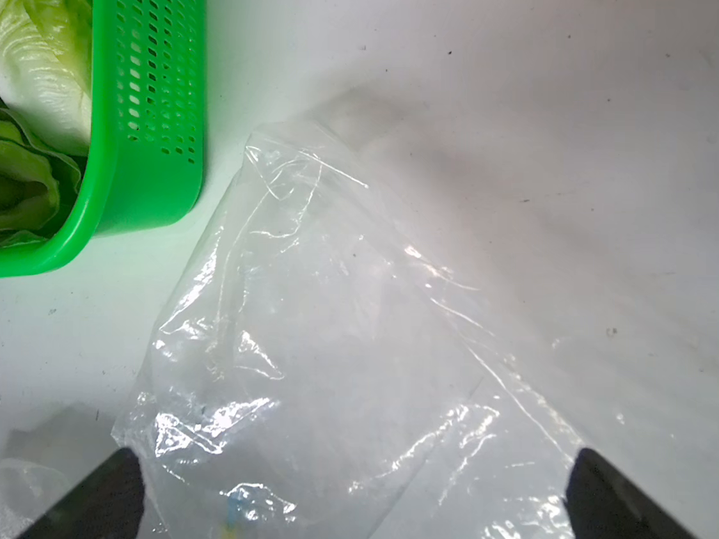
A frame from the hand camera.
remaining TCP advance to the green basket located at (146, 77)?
19.5cm

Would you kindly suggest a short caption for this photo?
Clear plastic bag beside leafy vegetables

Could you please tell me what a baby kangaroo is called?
A joey

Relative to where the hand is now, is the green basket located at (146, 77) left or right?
left

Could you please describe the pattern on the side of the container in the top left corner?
Its side has rows of small holes.

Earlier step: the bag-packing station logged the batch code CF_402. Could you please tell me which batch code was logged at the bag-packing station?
The batch code logged was CF_402.

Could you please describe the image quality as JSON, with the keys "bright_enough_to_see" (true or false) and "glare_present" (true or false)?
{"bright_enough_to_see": true, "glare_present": true}

